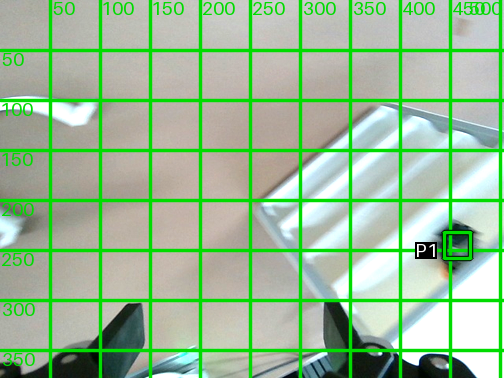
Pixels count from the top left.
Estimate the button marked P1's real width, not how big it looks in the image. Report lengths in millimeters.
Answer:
43
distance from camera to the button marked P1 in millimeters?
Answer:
309
